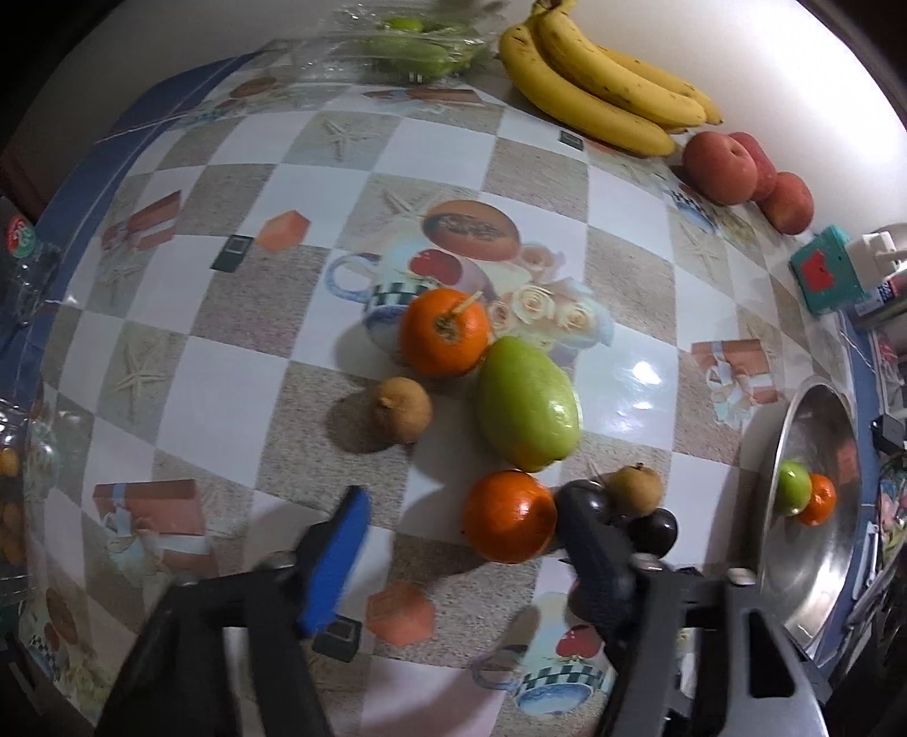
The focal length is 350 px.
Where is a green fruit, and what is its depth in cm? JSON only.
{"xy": [527, 405], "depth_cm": 12.2}
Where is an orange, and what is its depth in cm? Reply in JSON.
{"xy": [508, 513], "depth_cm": 11.7}
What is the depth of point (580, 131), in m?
0.21
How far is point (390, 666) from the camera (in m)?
0.12
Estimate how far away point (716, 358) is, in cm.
18.1
